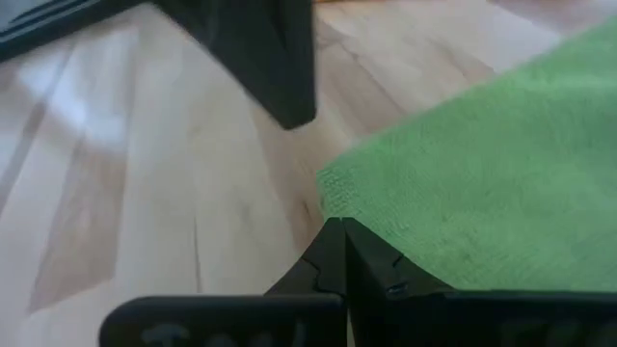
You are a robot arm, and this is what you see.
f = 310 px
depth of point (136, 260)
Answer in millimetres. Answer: about 148 mm
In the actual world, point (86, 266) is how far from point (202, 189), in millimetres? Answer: about 68 mm
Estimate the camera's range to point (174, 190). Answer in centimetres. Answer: about 17.2 cm
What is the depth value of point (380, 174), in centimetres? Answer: about 13.6 cm
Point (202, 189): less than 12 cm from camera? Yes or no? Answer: no
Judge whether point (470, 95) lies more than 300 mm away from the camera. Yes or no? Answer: no
